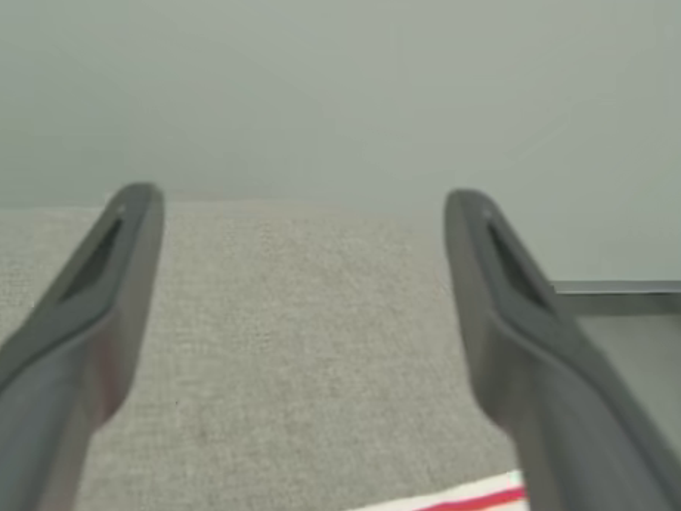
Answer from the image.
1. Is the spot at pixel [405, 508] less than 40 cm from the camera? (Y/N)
Y.
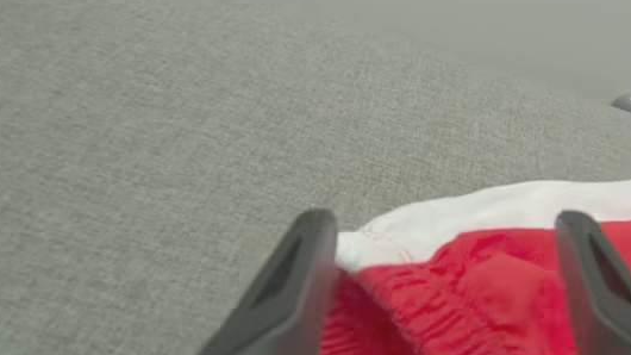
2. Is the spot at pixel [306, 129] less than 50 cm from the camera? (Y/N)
Y.
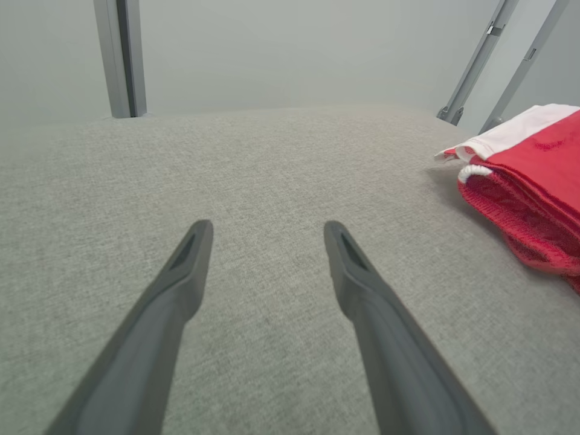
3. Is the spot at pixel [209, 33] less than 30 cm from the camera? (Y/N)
N.
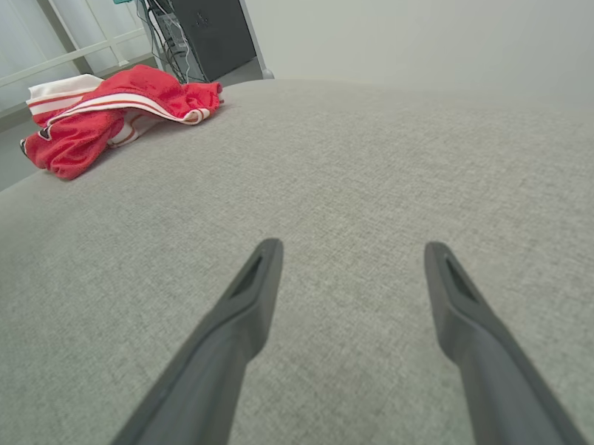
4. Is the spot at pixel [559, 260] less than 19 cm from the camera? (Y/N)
Y.
